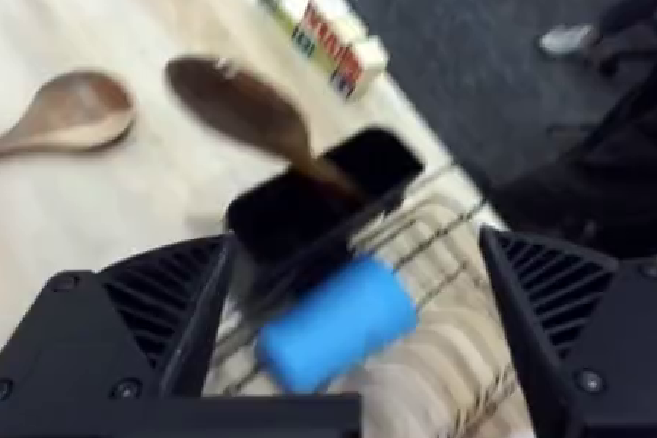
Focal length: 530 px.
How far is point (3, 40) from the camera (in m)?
0.449
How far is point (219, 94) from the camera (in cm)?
26.9
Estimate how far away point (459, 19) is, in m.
2.008
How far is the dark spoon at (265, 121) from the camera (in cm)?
29.2
